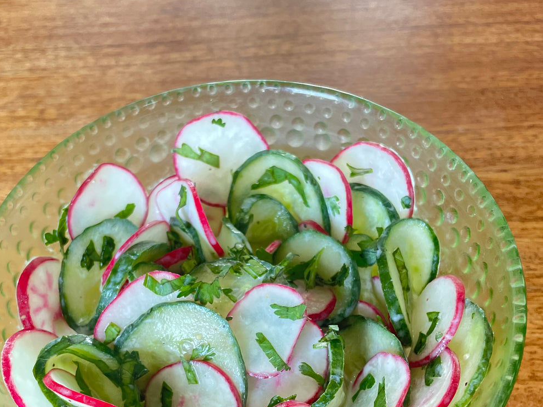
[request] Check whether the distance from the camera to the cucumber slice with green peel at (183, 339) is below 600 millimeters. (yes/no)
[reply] yes
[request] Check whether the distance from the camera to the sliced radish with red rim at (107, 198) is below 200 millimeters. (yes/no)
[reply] no
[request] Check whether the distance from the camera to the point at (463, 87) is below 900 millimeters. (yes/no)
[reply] yes
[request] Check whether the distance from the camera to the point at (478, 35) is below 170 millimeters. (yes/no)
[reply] no
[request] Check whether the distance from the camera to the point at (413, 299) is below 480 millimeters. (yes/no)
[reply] yes
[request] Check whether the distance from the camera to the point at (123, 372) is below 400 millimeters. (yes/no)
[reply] yes
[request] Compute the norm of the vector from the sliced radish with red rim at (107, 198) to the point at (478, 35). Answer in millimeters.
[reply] 200
